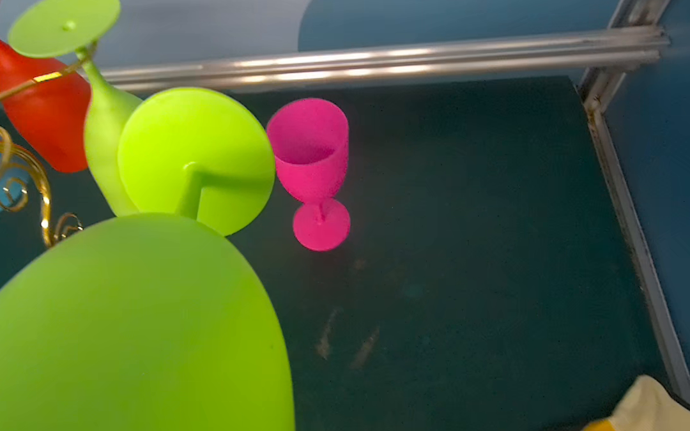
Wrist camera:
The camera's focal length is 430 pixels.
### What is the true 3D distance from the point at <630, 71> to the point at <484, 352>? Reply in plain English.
As the crow flies, the point at <630, 71> to the point at <484, 352> is 39.8 cm.

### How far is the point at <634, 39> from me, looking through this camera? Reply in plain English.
The point at <634, 39> appears at a camera distance of 57.0 cm.

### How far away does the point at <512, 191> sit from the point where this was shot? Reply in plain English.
The range from the camera to the point at <512, 191> is 58.8 cm.

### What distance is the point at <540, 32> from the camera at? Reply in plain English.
The estimated depth of the point at <540, 32> from the camera is 60.5 cm.

